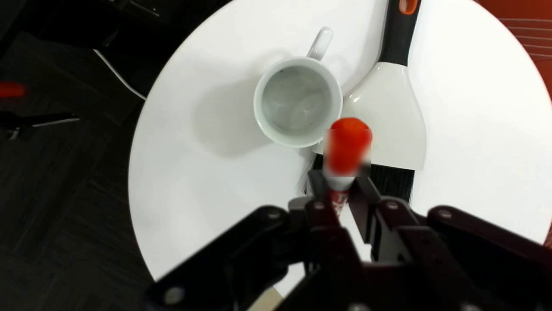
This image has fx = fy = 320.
- How far from the camera would you say the white-and-black brush located at (387,117) is? [cm] Roughly is fine.
- 42 cm.
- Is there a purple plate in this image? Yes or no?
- No.
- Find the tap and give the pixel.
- I don't see any tap in this image.
